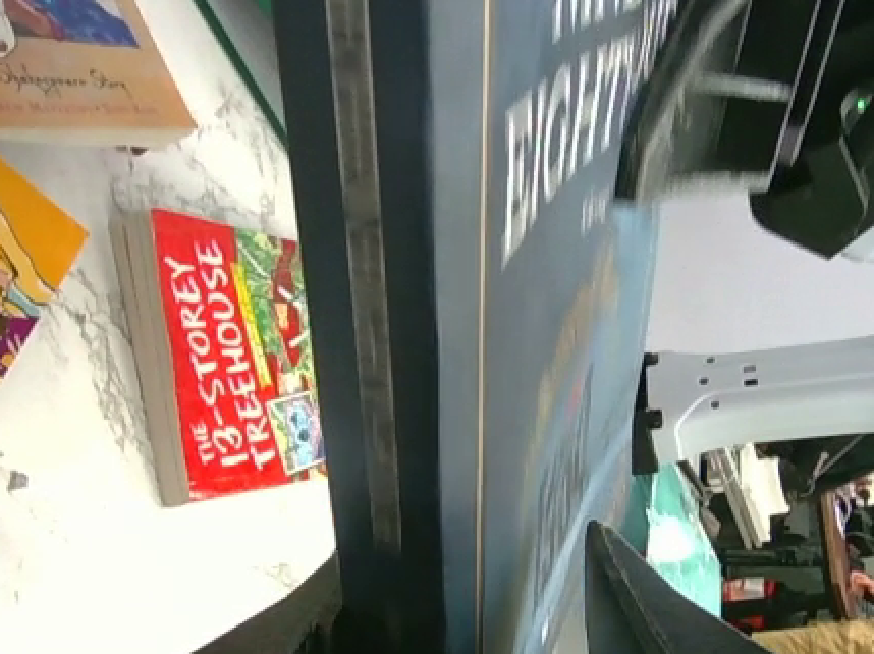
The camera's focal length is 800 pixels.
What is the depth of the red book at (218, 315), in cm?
37.1
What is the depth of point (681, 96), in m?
0.161
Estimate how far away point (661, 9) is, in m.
0.155
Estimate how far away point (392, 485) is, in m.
0.088
